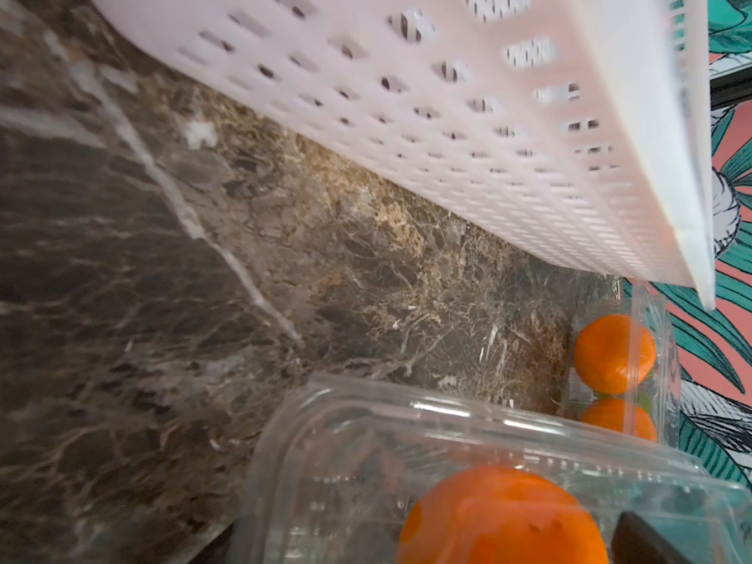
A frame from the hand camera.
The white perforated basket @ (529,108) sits 94mm from the gripper's fingertips.
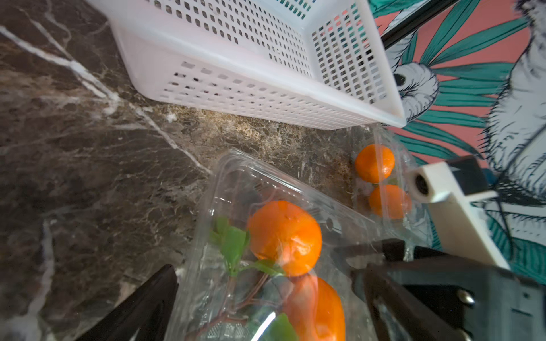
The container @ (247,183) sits 110mm from the gripper's fingertips.
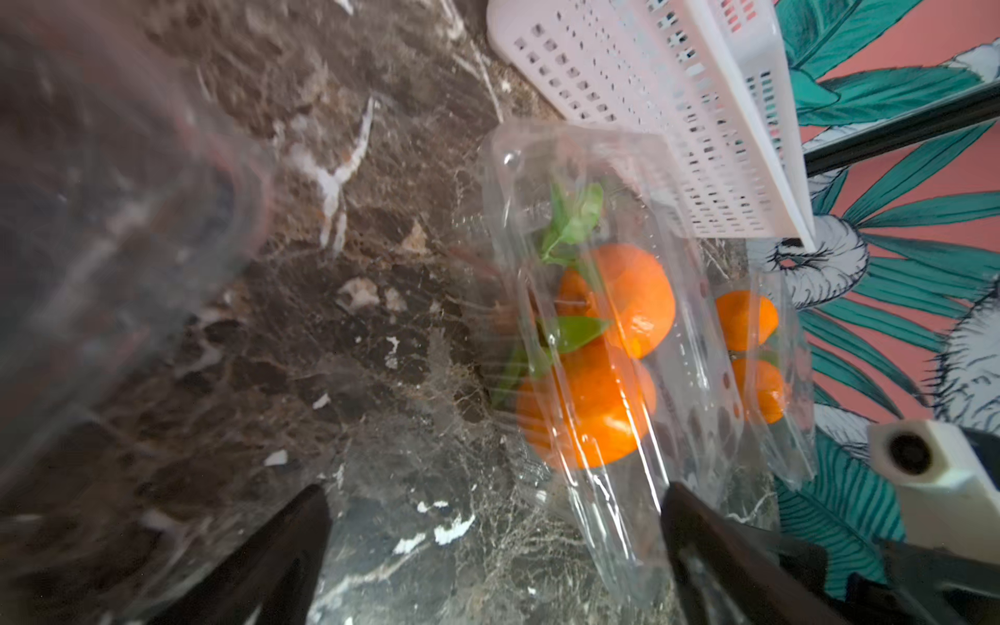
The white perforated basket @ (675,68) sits 220mm from the gripper's fingertips.
